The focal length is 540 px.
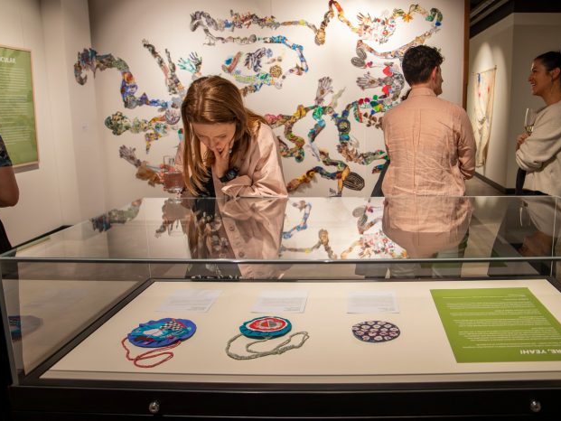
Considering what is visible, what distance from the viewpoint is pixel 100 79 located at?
584cm

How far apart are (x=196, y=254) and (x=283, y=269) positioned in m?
0.63

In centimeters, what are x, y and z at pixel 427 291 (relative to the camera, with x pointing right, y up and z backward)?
(52, -28, -189)

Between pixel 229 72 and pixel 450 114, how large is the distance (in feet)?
10.6

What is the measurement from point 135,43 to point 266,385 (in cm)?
508

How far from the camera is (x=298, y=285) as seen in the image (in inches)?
78.2

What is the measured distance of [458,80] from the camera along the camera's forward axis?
5348 millimetres

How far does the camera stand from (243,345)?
1517 mm

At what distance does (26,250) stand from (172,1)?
4.76 m

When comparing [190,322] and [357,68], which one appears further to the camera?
[357,68]

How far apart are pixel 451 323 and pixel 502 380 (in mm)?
312

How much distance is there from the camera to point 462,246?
1.44 metres

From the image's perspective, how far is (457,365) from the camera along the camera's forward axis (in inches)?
54.3

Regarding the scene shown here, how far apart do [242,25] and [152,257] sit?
15.1ft

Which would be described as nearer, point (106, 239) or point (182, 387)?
point (182, 387)

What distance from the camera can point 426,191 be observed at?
286 centimetres

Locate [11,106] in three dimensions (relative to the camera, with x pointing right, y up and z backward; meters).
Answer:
(-2.58, 1.00, -5.14)

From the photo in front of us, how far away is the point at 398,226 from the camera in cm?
165

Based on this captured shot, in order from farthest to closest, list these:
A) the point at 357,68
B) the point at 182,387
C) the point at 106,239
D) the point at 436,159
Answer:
the point at 357,68, the point at 436,159, the point at 106,239, the point at 182,387

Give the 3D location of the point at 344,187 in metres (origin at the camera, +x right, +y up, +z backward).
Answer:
(0.68, 0.24, -5.71)

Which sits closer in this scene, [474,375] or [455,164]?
[474,375]

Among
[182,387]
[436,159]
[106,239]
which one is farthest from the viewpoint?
[436,159]

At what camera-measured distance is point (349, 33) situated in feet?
17.7
